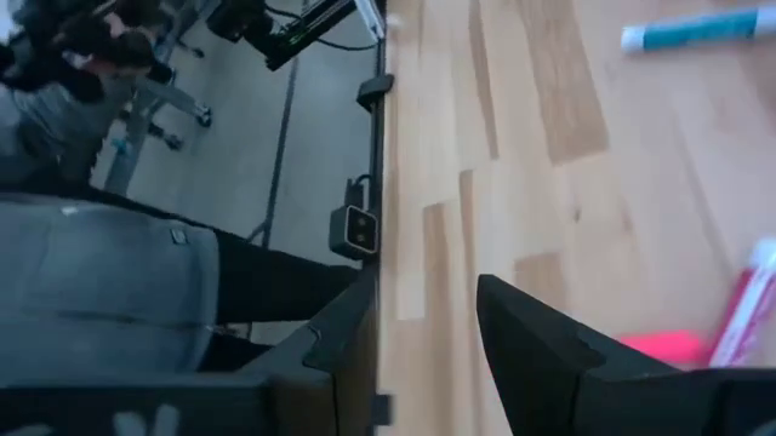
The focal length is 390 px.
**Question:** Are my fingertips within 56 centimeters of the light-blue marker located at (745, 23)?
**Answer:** Yes.

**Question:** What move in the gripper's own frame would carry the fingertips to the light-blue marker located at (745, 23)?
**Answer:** 22.3 centimeters right, 8.6 centimeters up, 19.1 centimeters forward.

